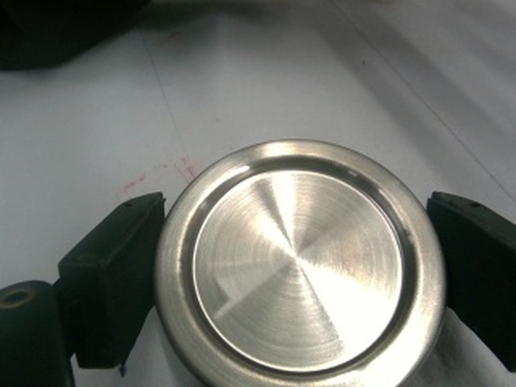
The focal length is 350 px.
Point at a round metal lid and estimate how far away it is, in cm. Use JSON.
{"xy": [300, 273], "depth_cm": 7.6}
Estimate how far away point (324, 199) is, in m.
0.084
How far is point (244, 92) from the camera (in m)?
0.143
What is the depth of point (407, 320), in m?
0.069
